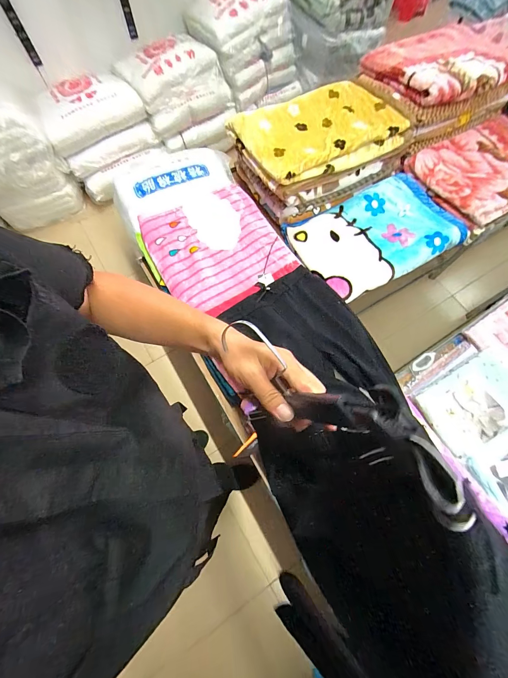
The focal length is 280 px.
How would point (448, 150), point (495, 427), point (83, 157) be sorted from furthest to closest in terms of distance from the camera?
point (83, 157), point (448, 150), point (495, 427)

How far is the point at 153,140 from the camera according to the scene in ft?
5.923

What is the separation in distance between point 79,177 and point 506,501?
2663 millimetres

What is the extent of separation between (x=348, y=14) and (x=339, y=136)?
1.042 m

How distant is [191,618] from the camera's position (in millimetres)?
1180

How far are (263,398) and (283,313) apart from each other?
60.4 cm

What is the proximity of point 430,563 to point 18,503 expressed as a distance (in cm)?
66.4

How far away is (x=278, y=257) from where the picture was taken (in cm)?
112.3

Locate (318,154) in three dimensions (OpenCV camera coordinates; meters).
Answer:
(0.255, -0.734, 1.120)

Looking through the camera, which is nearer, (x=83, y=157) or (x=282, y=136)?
(x=282, y=136)

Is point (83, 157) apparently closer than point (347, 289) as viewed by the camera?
No

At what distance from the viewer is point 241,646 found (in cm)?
109.8

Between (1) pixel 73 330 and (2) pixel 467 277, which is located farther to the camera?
(2) pixel 467 277

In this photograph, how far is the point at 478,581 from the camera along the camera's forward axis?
46.6 cm

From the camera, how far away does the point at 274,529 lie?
130.0cm

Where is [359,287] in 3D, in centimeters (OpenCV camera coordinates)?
(43.3, -21.0, 115.4)

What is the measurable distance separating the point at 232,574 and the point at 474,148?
2254 mm

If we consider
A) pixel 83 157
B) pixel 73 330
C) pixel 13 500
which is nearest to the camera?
pixel 13 500

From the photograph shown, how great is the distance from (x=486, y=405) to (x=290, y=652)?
1154 millimetres

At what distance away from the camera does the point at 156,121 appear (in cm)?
188.8

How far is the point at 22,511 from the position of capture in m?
0.208

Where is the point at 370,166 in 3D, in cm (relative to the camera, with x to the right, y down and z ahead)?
(51.6, -76.1, 124.4)

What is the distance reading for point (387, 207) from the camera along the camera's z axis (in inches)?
50.11
